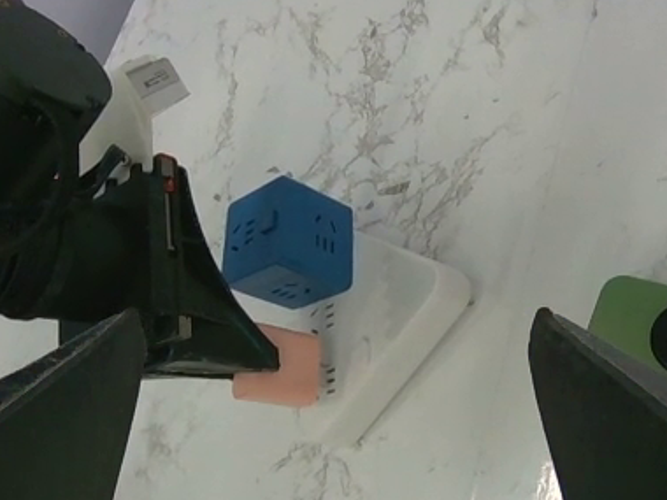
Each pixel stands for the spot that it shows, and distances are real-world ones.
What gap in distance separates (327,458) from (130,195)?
0.217 metres

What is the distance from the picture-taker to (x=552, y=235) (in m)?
0.405

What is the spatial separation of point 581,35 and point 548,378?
372 millimetres

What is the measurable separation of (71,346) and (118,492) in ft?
1.513

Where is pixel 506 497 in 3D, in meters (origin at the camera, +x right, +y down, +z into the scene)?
(0.092, 0.132, 0.366)

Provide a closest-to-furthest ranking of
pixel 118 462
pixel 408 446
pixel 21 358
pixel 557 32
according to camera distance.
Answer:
pixel 118 462 → pixel 408 446 → pixel 557 32 → pixel 21 358

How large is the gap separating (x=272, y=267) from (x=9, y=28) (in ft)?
0.689

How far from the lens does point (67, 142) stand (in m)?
0.225

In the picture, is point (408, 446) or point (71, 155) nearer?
point (71, 155)

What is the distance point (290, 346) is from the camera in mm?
394

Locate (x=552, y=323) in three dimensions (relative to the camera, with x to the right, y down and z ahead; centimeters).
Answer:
(4.3, 1.5, 13.6)

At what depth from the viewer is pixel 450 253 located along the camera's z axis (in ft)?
1.448

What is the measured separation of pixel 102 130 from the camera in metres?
0.332

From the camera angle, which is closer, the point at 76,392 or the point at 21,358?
the point at 76,392

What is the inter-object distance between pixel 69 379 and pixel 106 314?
20.2 centimetres

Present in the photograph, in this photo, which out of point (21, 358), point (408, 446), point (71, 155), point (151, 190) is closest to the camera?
point (71, 155)

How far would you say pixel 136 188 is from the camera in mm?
320

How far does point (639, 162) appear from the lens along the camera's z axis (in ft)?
1.279

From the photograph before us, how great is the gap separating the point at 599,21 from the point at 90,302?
35.7 centimetres

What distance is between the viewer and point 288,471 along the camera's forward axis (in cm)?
45.2

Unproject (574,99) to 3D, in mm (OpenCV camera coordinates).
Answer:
(153, -96, 430)

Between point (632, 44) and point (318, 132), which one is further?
point (318, 132)

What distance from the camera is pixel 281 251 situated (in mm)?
396
